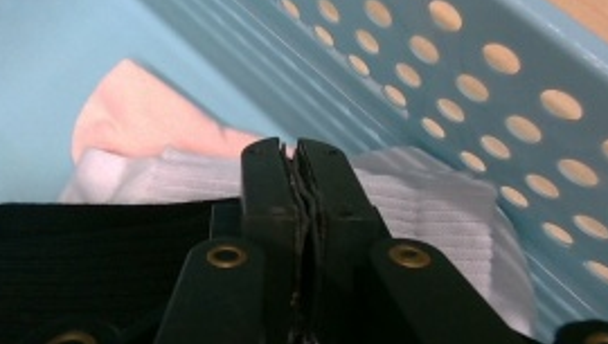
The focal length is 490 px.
If I'm looking through this camera, how far away is pixel (546, 7)?
A. 0.150 m
B. 0.236 m
C. 0.095 m

C.

Which is nearer to us in this shot, pixel (323, 250) or pixel (174, 178)?
A. pixel (323, 250)
B. pixel (174, 178)

A.

How much extra depth does pixel (93, 185) have over pixel (260, 163)?
A. 0.054 m
B. 0.028 m

A.

camera to pixel (55, 189) distance pls
A. 0.244 m
B. 0.357 m
C. 0.168 m
D. 0.115 m

C.

need distance pixel (323, 250) to pixel (55, 189)
A. 0.059 m
B. 0.127 m

B.

what is distance of pixel (217, 176) to the camera
A. 0.223 m
B. 0.144 m

B.

